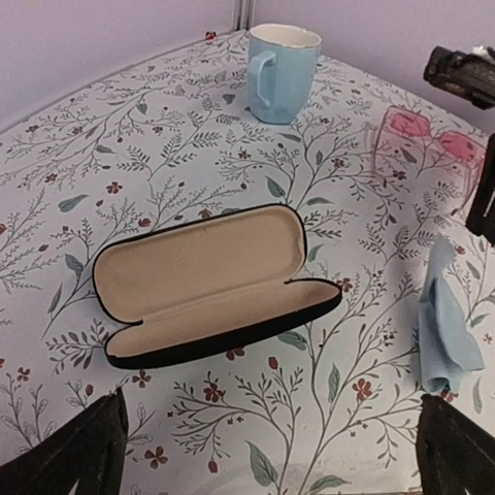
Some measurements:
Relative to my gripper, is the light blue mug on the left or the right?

right

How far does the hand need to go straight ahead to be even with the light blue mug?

322 millimetres

